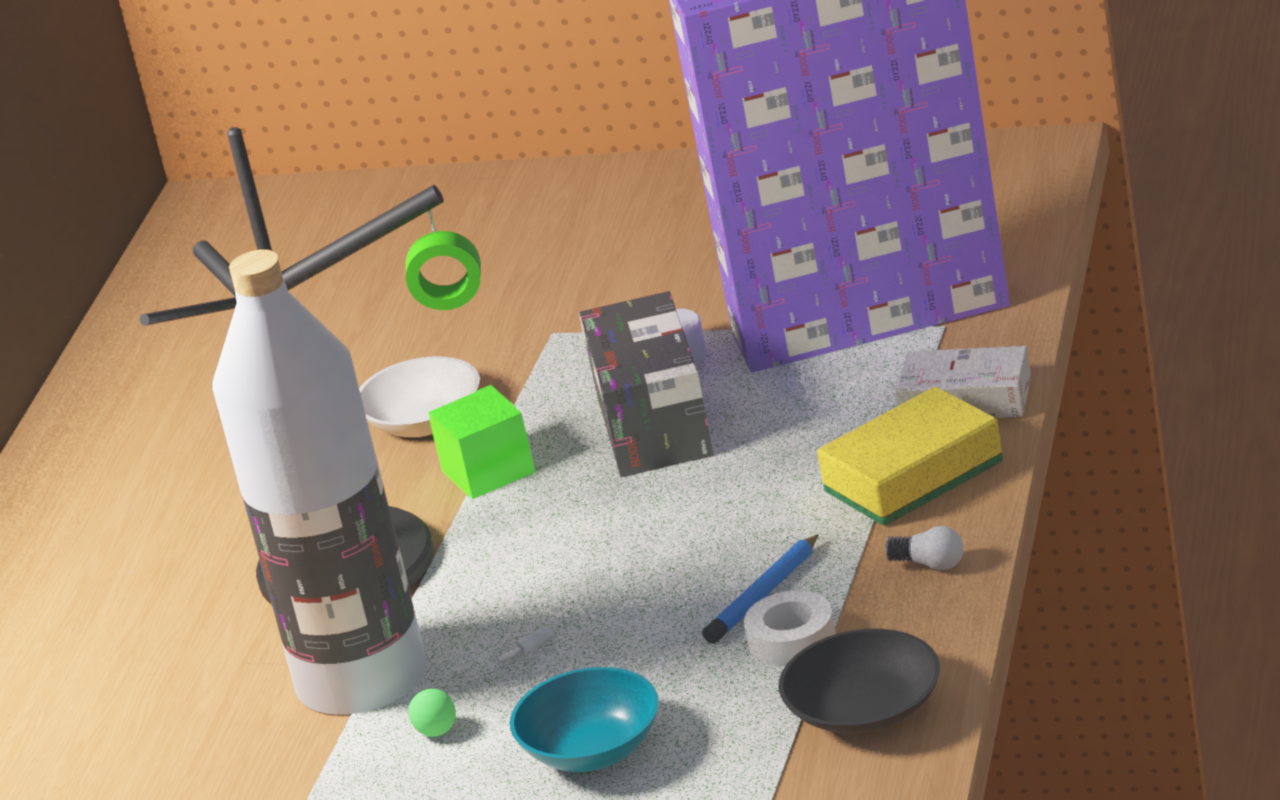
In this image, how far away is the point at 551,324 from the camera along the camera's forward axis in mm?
2838

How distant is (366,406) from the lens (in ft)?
9.005

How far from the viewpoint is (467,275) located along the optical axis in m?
2.471

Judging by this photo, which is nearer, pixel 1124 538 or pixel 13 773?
pixel 13 773

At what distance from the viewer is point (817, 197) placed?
2.665 meters

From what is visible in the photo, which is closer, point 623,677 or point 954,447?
point 623,677

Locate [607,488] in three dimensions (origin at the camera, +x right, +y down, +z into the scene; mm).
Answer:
(-22, 61, 2623)

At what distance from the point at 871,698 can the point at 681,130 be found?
801 millimetres

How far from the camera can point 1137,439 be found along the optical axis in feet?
10.199

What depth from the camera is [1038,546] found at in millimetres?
3184

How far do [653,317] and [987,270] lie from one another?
0.246 m

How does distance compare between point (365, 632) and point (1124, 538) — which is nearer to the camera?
point (365, 632)

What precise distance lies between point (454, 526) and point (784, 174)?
1.102 ft

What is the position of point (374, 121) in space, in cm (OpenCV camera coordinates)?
(-21.6, -22.6, 308.9)

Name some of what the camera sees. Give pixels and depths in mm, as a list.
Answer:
- bowl [859, 680]: 2370 mm

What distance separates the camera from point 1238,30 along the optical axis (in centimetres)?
457.9

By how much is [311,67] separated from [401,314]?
28.5 centimetres

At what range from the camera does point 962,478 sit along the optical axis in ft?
8.356
